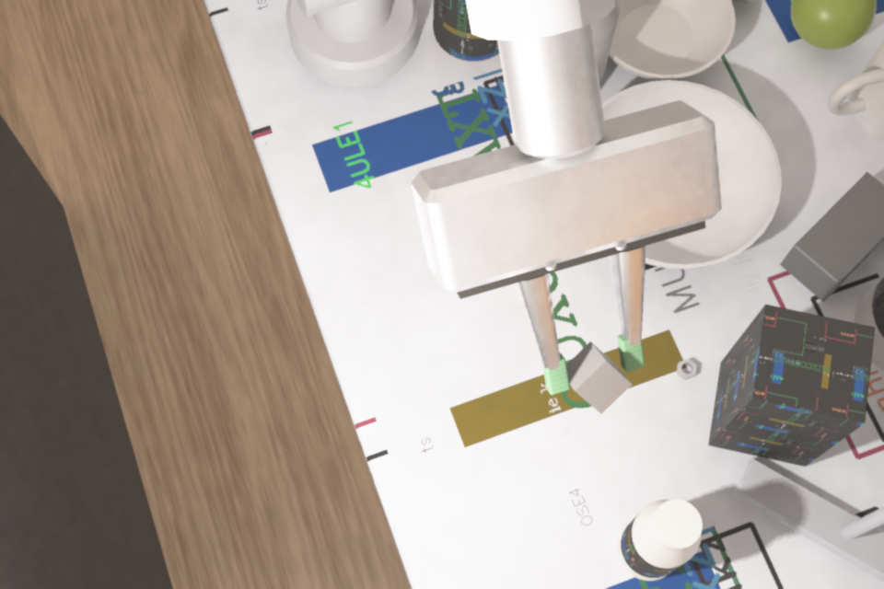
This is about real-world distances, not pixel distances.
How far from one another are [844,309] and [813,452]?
13.5 cm

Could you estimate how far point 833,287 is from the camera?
88.1 cm

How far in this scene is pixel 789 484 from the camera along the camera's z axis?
84.8cm

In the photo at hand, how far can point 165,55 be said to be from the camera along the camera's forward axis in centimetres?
171.1

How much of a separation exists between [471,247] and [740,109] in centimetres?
46.9

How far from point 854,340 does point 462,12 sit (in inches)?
14.83

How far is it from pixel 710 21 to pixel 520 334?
309mm

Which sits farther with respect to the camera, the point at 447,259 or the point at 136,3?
the point at 136,3

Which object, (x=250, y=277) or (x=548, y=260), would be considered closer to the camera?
(x=548, y=260)

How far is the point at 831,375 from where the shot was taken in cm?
75.5

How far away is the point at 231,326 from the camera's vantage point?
5.150 feet

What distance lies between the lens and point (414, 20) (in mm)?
954

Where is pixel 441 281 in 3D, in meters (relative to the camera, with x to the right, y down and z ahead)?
(0.000, -0.006, 0.533)

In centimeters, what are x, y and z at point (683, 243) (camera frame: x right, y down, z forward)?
(18.5, -3.9, 91.9)

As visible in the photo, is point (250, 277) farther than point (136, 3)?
No

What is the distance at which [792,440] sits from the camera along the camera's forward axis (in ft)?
2.663

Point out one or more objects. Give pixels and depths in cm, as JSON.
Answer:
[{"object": "block", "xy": [596, 377], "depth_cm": 57.8}]

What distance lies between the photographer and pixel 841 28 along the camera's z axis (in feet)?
3.088
